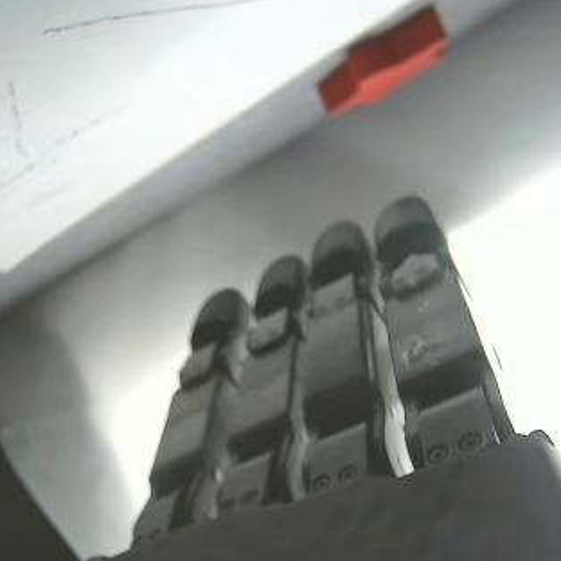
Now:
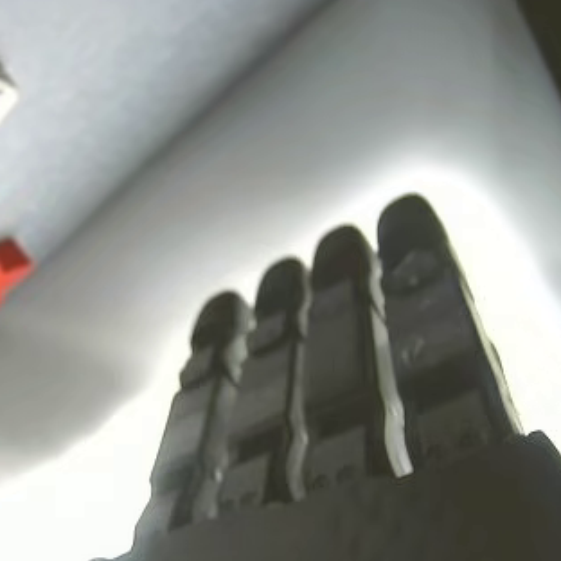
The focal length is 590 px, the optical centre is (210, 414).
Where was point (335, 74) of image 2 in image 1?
out of view
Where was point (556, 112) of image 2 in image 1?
out of view
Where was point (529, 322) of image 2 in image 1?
out of view
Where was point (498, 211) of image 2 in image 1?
out of view
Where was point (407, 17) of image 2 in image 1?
out of view
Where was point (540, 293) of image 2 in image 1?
out of view
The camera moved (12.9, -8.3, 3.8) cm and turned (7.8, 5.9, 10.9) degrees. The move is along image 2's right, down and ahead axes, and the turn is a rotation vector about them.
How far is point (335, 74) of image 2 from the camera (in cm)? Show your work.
Same point in image 1: out of view, so can't triangulate
Estimated depth ≈ 29.7 cm
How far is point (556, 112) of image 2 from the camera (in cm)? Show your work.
Same point in image 1: out of view, so can't triangulate
Estimated depth ≈ 28.9 cm
